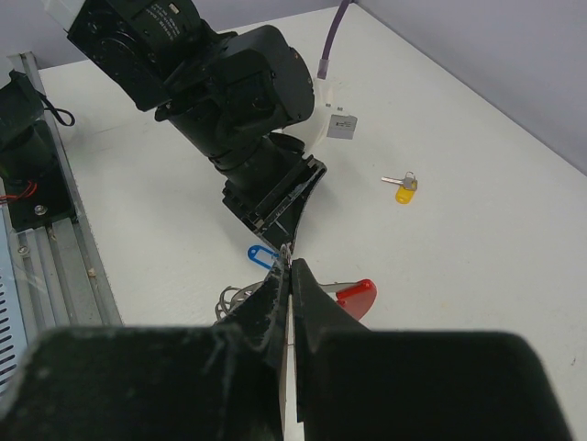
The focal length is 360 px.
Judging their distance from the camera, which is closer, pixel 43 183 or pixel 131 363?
pixel 131 363

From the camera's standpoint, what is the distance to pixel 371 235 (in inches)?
18.66

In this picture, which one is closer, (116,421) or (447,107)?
(116,421)

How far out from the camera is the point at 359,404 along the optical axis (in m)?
0.030

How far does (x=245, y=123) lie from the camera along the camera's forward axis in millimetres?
267

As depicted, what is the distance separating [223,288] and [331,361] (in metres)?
0.396

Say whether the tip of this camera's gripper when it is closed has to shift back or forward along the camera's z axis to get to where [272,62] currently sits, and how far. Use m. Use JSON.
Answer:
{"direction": "forward", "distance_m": 0.087}

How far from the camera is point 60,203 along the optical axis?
0.457 m

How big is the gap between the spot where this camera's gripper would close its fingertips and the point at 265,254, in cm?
29.7

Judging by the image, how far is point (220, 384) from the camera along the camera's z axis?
3.1 centimetres

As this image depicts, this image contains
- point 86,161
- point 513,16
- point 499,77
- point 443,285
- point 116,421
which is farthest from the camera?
point 499,77

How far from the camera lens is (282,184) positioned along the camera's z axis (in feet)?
1.133

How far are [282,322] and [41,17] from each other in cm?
79.8

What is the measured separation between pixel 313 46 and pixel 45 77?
1.637 ft

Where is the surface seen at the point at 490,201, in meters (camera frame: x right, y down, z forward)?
(0.289, -0.032, 0.525)

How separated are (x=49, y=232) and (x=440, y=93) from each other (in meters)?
0.681

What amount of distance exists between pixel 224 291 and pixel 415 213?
0.282 metres

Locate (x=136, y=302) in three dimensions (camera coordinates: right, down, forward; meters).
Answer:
(-0.177, 0.089, 0.397)

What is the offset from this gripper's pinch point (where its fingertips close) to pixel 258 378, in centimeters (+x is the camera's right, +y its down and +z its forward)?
(-0.4, 0.3, -10.1)

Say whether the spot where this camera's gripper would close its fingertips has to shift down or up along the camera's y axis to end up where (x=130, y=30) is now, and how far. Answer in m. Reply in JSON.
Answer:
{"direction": "up", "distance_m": 0.142}

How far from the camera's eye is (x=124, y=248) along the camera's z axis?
43.4 centimetres

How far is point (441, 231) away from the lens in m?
0.486

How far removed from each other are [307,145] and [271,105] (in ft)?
0.369

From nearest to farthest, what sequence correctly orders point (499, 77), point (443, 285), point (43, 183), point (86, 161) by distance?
point (443, 285), point (43, 183), point (86, 161), point (499, 77)

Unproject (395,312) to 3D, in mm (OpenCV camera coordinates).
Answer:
(117, 104, 414)

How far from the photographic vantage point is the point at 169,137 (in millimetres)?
550

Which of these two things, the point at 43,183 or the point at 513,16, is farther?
the point at 513,16
